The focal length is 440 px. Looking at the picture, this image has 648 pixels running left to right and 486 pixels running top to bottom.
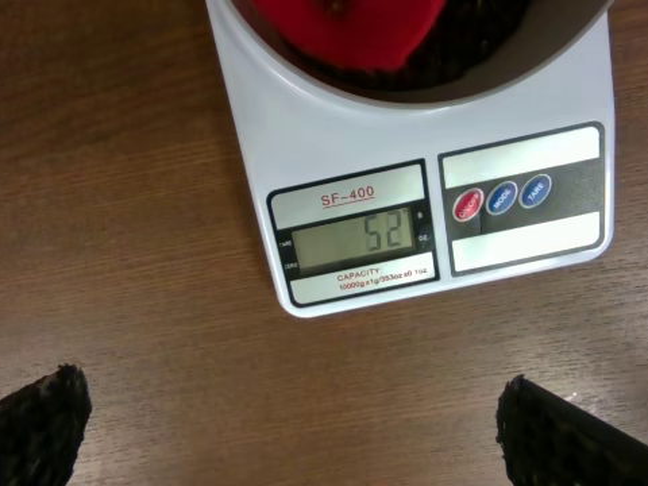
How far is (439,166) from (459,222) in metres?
0.026

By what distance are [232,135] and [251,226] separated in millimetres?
43

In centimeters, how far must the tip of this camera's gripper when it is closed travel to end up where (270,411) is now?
14.6

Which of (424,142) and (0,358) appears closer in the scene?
(424,142)

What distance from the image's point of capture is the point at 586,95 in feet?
0.596

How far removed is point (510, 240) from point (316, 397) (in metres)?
0.122

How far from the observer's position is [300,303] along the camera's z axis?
20.1 centimetres

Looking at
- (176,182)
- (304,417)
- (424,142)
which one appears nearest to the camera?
(424,142)

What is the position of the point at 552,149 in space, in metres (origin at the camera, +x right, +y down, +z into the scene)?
(0.095, -0.039, 0.186)

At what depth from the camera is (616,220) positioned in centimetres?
21.4

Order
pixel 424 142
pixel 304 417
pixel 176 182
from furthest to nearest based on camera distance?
pixel 304 417
pixel 176 182
pixel 424 142

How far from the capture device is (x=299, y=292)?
0.200 metres

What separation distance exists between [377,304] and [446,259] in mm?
42

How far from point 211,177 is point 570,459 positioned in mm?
175

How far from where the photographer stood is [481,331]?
22.3cm

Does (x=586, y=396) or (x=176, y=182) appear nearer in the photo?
(x=176, y=182)

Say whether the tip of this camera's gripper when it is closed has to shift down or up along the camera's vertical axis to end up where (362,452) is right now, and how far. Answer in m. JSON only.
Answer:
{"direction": "down", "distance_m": 0.078}

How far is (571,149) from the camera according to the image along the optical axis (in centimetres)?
18.7

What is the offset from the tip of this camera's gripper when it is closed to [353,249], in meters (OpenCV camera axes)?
(0.018, -0.031, 0.101)

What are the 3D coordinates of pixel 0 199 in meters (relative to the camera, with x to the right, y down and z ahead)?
(-0.158, -0.022, 0.205)

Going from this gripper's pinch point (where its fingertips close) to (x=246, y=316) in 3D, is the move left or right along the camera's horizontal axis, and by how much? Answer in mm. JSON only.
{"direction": "left", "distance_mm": 33}

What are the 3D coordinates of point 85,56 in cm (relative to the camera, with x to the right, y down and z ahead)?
(-10.9, -8.6, 19.5)

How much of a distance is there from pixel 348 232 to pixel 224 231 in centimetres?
6.1

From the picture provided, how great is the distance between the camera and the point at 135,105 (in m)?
0.199

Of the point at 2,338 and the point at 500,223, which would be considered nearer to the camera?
the point at 500,223

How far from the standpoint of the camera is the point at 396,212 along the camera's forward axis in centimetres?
19.2

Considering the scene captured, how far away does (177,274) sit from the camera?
8.43 inches
